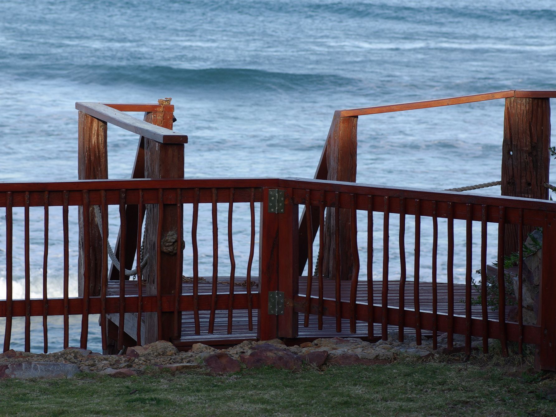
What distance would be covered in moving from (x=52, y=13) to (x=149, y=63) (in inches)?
620

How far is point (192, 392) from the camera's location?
739cm

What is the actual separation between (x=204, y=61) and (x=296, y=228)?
59.8 metres

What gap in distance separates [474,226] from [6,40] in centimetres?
4329

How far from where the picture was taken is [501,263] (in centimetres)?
788

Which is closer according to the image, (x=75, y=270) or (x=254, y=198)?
(x=254, y=198)

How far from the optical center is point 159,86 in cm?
6335

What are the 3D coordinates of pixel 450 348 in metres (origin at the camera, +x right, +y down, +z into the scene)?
(1.04, 0.84, 8.49)

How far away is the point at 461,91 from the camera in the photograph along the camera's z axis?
225 feet

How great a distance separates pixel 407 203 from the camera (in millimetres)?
8332

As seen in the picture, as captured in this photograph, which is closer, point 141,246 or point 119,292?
point 119,292

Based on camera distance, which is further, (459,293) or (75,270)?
(75,270)

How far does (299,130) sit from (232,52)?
2004 cm

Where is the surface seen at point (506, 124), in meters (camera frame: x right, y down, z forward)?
(1.80, -0.66, 11.16)

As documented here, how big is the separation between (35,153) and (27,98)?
13420 millimetres

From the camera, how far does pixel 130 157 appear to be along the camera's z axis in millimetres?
44636

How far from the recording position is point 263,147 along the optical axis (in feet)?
156

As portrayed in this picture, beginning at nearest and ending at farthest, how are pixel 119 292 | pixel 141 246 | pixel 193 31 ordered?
pixel 119 292, pixel 141 246, pixel 193 31

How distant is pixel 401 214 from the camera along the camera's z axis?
832 centimetres

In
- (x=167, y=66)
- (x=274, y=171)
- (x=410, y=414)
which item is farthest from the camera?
(x=167, y=66)

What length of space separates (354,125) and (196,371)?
4627 millimetres

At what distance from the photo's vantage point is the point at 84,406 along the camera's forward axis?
685 centimetres

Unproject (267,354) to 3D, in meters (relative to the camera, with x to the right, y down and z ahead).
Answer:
(-0.06, 0.86, 8.33)
